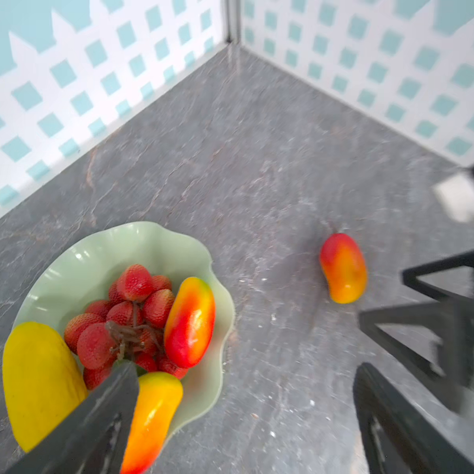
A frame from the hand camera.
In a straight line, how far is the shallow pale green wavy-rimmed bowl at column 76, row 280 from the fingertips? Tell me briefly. 29.0 centimeters away.
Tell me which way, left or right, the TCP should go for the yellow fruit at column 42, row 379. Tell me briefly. Easy: left.
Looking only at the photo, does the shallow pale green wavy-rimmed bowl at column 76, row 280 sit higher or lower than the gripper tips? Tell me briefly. In the photo, the shallow pale green wavy-rimmed bowl at column 76, row 280 appears higher than the gripper tips.
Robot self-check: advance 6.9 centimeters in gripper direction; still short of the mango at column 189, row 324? yes
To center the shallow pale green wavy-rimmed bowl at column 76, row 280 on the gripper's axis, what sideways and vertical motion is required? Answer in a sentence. Go 19.3 centimeters to the left and 10.2 centimeters down.
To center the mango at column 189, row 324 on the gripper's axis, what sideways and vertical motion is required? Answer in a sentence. Aligning the claw with the mango at column 189, row 324 in the gripper's own frame takes 4.8 centimeters to the left and 9.8 centimeters down.
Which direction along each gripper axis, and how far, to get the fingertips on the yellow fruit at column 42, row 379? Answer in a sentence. Using the gripper's own axes, the move from the fingertips to the yellow fruit at column 42, row 379 is 16.6 centimeters to the left, 11.5 centimeters down and 8.3 centimeters forward.
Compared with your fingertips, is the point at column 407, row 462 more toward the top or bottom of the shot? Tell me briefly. The point at column 407, row 462 is closer to the bottom edge than the fingertips.
